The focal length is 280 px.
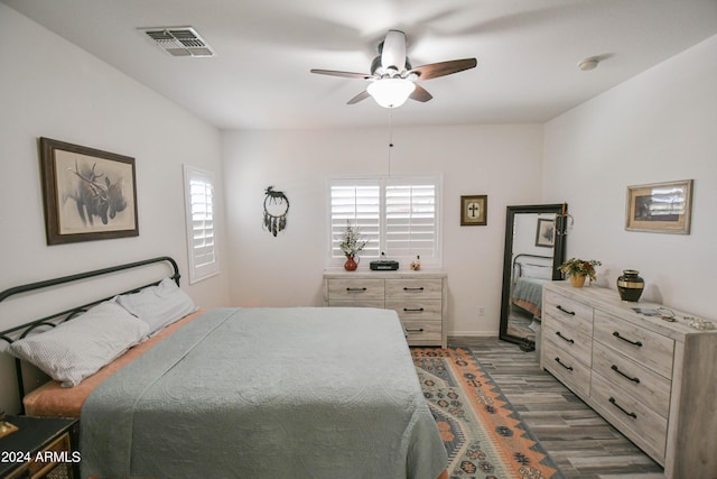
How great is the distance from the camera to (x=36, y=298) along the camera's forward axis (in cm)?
173

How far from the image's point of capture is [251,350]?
6.58 ft

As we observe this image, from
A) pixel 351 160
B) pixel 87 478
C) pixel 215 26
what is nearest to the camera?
pixel 87 478

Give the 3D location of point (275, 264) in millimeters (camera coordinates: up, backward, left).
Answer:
(-354, -4082, 1198)

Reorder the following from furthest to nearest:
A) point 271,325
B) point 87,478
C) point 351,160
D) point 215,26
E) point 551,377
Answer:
point 351,160, point 551,377, point 271,325, point 215,26, point 87,478

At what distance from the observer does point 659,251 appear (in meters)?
2.26

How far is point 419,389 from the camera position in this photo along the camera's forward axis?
157cm

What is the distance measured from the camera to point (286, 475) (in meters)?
1.44

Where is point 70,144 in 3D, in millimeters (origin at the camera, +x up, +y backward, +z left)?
(636, -1898, 1925)

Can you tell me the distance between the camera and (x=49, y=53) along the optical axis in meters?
1.80

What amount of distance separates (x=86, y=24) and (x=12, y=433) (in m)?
2.25

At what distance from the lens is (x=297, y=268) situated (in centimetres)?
407

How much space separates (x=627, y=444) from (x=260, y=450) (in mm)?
2600

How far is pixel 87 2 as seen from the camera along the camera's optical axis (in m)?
1.57

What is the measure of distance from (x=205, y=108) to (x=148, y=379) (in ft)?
9.05

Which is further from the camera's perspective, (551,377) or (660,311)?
(551,377)

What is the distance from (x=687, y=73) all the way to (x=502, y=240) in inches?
88.2

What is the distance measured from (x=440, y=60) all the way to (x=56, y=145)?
8.82ft

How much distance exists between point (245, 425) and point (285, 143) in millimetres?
3413

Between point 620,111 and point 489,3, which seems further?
point 620,111

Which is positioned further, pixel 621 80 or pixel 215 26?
pixel 621 80

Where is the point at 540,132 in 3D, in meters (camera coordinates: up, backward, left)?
(1.41, -3.77, -2.41)

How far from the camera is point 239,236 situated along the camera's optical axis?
4059 mm
